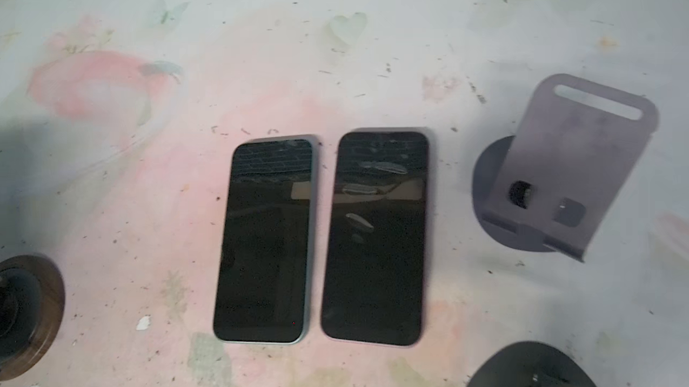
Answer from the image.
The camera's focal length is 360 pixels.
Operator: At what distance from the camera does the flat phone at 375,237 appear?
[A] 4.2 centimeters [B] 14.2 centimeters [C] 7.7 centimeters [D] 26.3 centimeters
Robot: [D] 26.3 centimeters
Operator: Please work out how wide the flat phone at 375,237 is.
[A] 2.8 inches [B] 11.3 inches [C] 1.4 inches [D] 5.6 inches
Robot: [A] 2.8 inches
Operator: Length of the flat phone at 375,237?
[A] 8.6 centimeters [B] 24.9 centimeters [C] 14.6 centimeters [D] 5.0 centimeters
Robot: [C] 14.6 centimeters
